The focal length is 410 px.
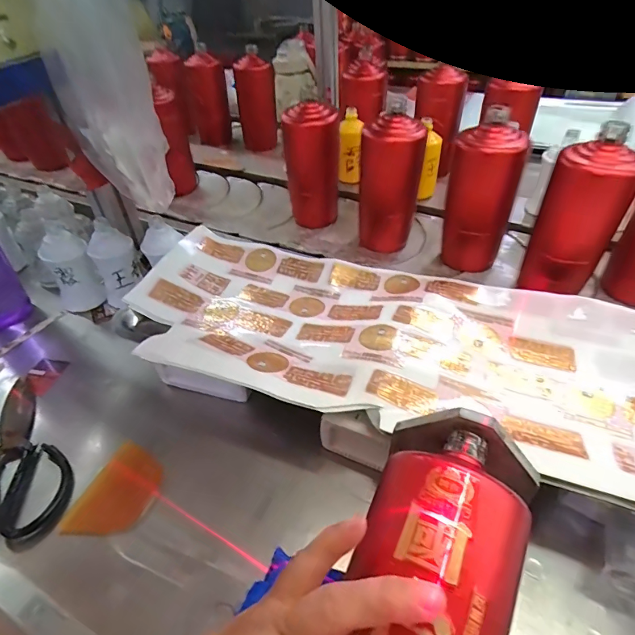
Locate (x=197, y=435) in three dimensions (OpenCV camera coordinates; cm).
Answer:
(-11.8, 11.6, 40.3)

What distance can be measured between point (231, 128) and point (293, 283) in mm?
597

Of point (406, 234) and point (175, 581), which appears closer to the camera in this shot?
point (175, 581)

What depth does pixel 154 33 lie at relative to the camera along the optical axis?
1590 millimetres

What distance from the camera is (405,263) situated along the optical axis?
1.880 ft

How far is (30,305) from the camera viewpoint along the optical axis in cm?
52.7

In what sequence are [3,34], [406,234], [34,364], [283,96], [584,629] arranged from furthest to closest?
[283,96] > [406,234] > [34,364] > [3,34] > [584,629]

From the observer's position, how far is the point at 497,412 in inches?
13.63

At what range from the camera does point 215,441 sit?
1.308 feet

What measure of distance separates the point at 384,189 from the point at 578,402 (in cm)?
32.7

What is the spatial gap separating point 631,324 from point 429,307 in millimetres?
200

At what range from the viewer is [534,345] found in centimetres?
40.5

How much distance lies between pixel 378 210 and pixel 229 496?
1.283ft

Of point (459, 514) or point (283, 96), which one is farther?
point (283, 96)

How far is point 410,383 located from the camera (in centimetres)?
36.6

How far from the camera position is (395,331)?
1.362 feet

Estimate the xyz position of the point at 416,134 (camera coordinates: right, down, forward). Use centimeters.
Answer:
(12.1, -22.5, 50.4)

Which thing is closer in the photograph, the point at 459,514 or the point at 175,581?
the point at 459,514

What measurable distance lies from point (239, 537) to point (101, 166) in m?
0.400

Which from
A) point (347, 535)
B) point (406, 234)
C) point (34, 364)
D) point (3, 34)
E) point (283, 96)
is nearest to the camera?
point (347, 535)

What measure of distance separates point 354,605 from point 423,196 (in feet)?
2.016

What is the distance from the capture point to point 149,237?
51.0 centimetres

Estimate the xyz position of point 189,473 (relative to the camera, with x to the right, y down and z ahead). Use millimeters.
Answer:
(-117, 144, 376)
